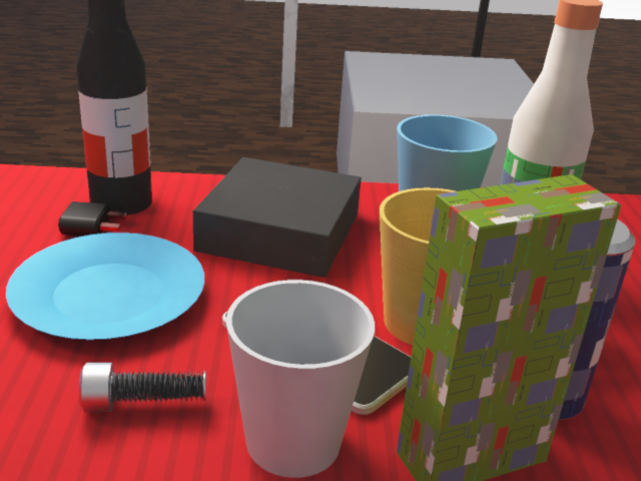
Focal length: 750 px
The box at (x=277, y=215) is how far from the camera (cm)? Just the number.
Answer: 63.9
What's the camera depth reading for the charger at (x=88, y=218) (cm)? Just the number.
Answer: 66.1
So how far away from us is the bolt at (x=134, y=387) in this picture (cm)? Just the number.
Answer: 47.2
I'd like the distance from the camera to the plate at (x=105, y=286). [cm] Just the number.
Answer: 59.6
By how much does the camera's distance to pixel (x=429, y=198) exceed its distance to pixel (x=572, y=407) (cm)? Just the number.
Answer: 8.5
